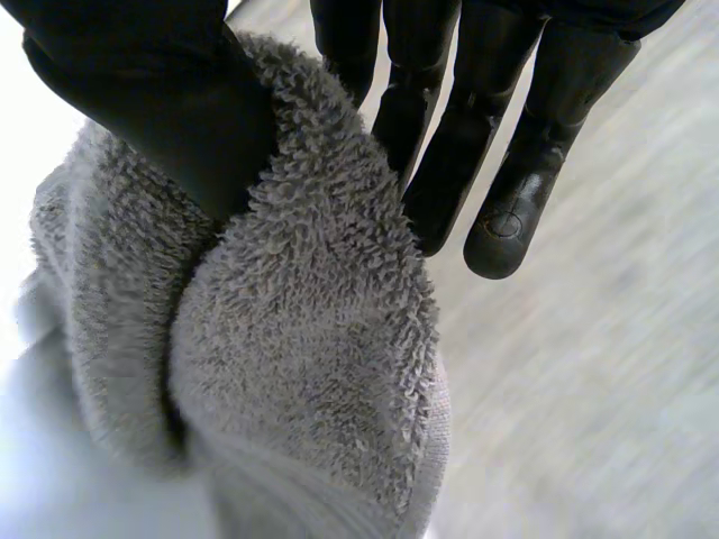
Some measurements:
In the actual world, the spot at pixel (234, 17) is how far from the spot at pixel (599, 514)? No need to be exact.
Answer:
They're about 952 mm apart.
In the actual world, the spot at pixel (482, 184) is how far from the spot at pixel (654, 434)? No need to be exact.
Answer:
They're about 354 mm apart.
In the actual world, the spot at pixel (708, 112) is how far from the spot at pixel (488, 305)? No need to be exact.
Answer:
They're about 342 mm apart.
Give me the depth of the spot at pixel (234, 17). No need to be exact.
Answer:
Close to 818 mm.
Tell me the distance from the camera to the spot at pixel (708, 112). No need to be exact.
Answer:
Close to 517 mm.
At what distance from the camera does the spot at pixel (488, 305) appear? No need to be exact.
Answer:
Around 571 mm.
